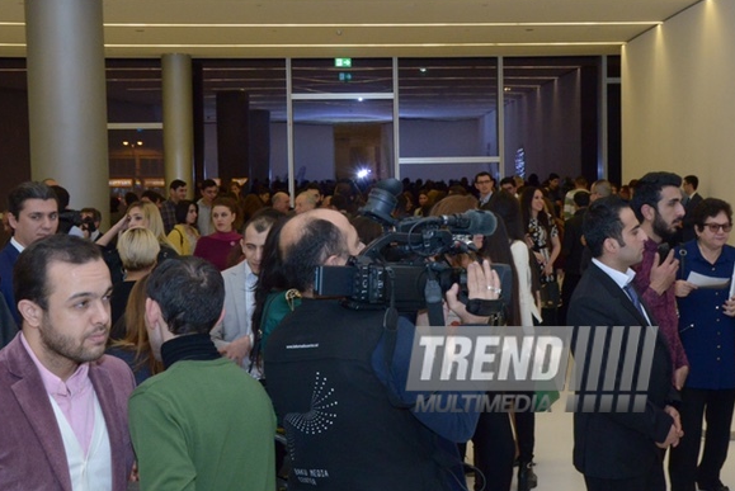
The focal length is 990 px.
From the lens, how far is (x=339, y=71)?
1785 cm

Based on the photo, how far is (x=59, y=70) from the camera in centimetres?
1006

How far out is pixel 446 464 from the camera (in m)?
2.60

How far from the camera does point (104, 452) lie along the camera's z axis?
237 centimetres

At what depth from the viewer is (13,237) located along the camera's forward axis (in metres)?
4.68

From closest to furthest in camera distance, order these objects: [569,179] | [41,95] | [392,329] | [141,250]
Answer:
[392,329] → [141,250] → [41,95] → [569,179]

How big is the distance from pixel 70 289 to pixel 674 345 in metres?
3.06

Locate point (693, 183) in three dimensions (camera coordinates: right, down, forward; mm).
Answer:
(3939, -751, 11975)

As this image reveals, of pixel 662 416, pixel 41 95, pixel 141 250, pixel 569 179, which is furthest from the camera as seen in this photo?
pixel 569 179

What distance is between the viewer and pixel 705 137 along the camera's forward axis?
40.5 feet

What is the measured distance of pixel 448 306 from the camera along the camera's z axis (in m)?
2.51

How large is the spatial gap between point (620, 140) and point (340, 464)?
16276 millimetres

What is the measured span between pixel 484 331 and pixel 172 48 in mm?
14726

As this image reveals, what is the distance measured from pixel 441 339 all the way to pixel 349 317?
26 centimetres

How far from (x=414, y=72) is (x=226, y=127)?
3.62 metres

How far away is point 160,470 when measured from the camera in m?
2.27

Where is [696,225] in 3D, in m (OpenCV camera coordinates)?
(1.70, -0.11, 5.13)

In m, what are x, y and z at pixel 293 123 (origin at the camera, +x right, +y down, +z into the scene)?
(-1.35, -2.23, 18.17)

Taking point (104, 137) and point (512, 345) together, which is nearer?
point (512, 345)

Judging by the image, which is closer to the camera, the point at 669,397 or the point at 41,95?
the point at 669,397

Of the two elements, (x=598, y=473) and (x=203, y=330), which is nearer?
(x=203, y=330)

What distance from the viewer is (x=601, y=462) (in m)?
3.80

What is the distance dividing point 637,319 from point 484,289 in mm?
1593
